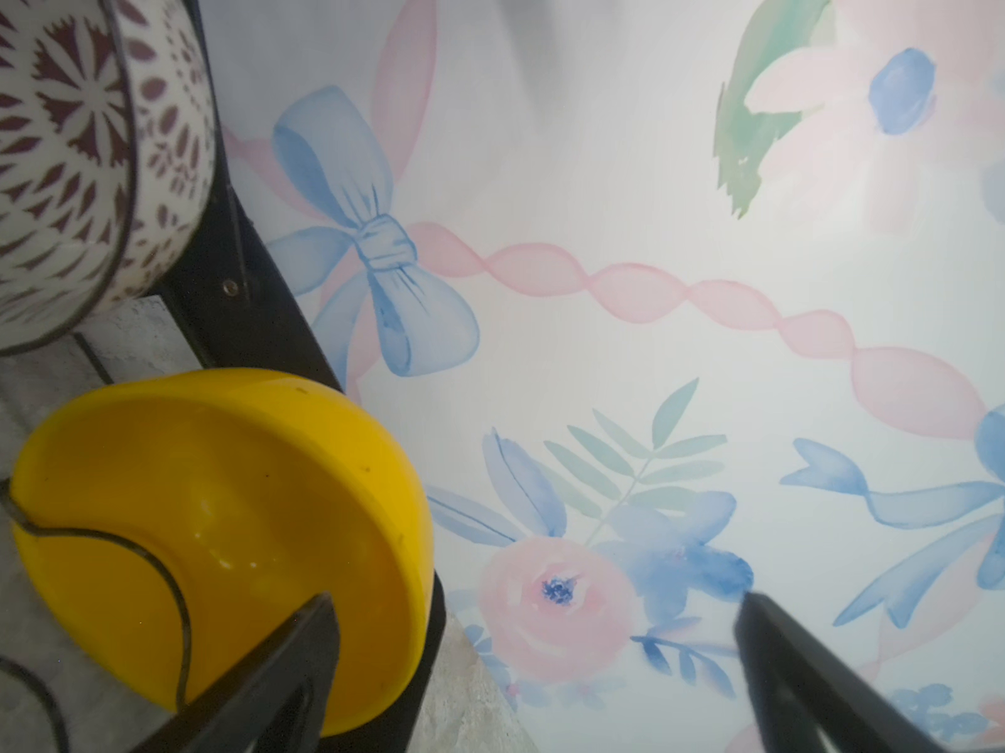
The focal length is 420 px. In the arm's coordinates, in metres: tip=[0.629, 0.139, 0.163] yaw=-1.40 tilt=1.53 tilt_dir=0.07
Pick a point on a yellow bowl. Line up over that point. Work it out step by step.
Yellow bowl: pixel (239, 469)
Going straight down, the gripper lands at: (87, 722)
Offset right in the picture ≈ -0.031 m (as if seen from straight overhead; perspective puts the point's pixel right of the landing spot)
Offset up in the picture ≈ 0.047 m
Picture right, in the arm's axes = (cos(yaw), sin(yaw)) = (cos(-1.40), sin(-1.40)) = (0.170, -0.985)
Picture up, in the arm's axes = (-sin(yaw), cos(yaw)) = (0.985, 0.170)
Move = offset right * picture right + offset up * picture up = -0.031 * (0.170, -0.985) + 0.047 * (0.985, 0.170) = (0.041, 0.039) m
Goal = tip + move = (0.629, 0.139) + (0.041, 0.039) = (0.670, 0.178) m
Distance to move = sqrt(0.041^2 + 0.039^2) = 0.057 m
Lined up to begin with (within 0.02 m)? 0.057 >= 0.02, so no
